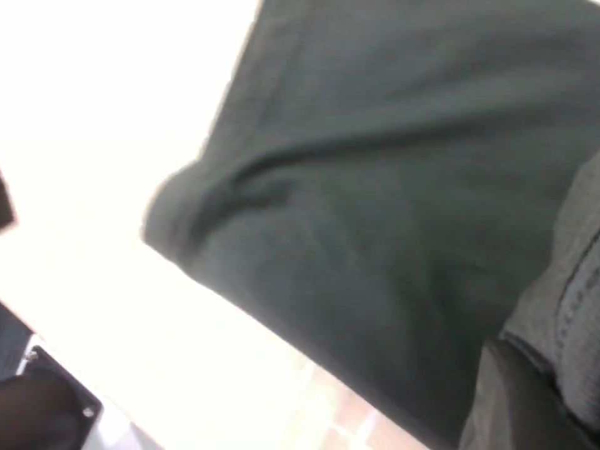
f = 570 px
Give me the range from the camera to the shirt seen at 385,219. Measure in m. No need to be exact. Just the number.
=> 0.32
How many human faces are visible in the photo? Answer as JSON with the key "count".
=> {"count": 0}
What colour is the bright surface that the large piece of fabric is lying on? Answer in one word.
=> White
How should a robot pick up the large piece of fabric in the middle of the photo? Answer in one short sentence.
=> Pinch it gently by an edge or fold and lift slowly so it doesn't snag or bunch up.
